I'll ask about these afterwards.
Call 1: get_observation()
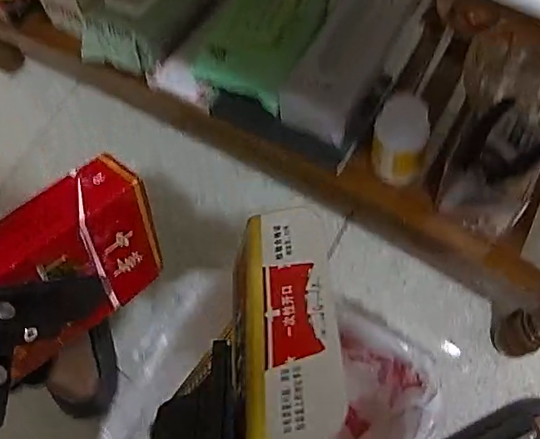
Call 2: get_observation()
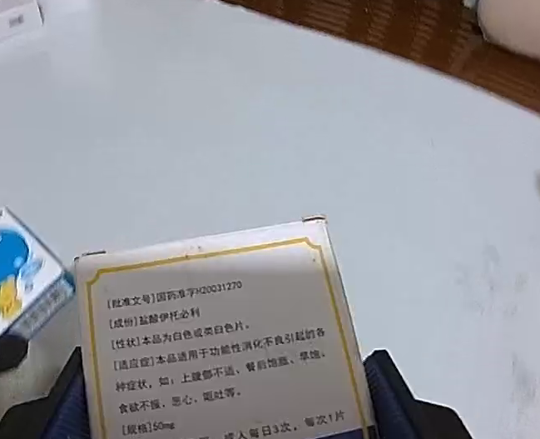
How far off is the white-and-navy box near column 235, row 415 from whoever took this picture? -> 99 millimeters
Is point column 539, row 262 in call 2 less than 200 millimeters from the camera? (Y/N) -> N
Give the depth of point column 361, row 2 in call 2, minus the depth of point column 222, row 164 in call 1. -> 480 millimeters
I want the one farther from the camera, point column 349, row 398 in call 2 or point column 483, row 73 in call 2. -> Point column 483, row 73 in call 2
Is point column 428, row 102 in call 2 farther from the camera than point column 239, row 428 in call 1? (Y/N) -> Y
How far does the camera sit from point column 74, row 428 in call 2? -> 93 millimeters
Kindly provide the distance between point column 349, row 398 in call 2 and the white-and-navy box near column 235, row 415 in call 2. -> 24 millimeters
